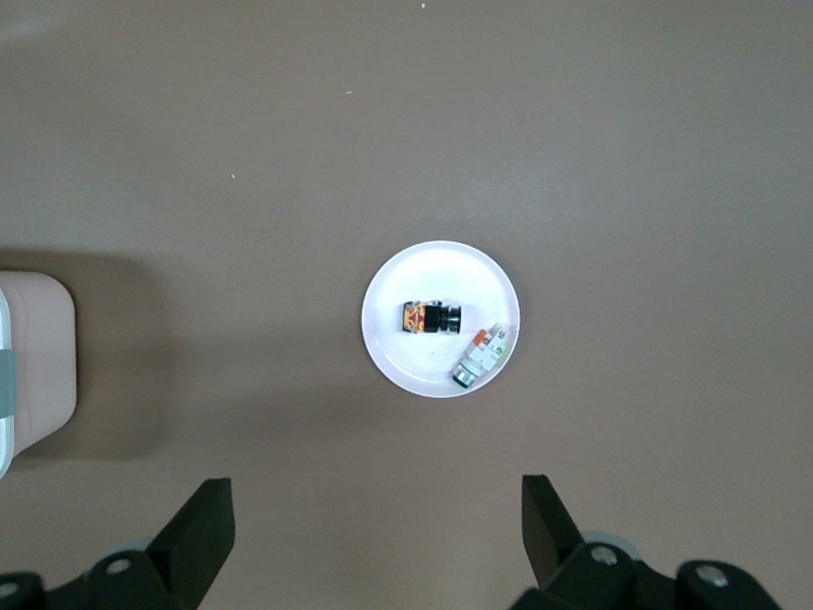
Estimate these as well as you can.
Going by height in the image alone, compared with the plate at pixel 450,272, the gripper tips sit lower.
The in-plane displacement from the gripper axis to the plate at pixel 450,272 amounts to 6 centimetres right and 5 centimetres up.
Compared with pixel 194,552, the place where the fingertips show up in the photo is higher.
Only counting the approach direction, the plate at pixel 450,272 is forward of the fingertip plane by 42 centimetres.
